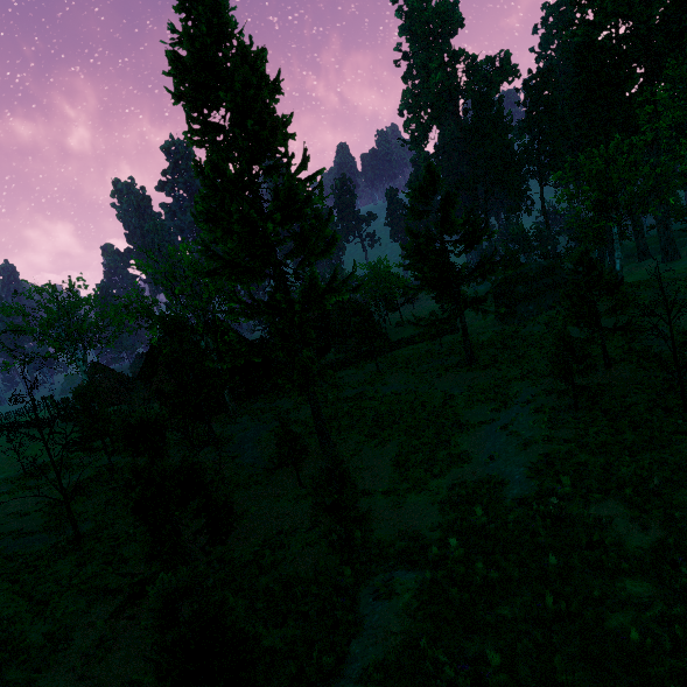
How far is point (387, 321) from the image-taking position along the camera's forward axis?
6925 centimetres

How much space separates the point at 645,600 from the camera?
684 centimetres

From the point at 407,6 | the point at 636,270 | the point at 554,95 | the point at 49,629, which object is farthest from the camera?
the point at 407,6

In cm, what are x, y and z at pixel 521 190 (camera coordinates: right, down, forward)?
(2842, -2423, 6134)

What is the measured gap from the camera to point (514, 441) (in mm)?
15947

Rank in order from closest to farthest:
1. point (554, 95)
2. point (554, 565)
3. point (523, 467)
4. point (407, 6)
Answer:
1. point (554, 565)
2. point (523, 467)
3. point (554, 95)
4. point (407, 6)

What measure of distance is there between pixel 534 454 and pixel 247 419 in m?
19.9

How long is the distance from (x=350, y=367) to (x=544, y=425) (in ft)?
71.0

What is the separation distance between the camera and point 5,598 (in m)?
11.5

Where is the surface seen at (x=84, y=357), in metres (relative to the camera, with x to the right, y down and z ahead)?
(-30.05, 1.72, 42.35)

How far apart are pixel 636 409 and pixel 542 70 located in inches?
2422

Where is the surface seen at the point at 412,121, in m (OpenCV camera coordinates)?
(11.71, -37.81, 65.64)

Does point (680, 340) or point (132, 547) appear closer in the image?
point (132, 547)

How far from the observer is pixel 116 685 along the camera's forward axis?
8.32 meters

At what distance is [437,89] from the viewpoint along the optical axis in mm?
64057

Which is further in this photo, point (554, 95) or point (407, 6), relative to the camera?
point (407, 6)

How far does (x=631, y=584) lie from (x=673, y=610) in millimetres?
780

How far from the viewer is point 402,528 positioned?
1294 centimetres

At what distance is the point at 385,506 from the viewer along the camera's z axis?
48.5 ft

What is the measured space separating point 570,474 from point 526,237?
59426 millimetres

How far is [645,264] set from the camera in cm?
4040

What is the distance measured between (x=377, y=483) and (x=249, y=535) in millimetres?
5924

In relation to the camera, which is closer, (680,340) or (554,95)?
(680,340)
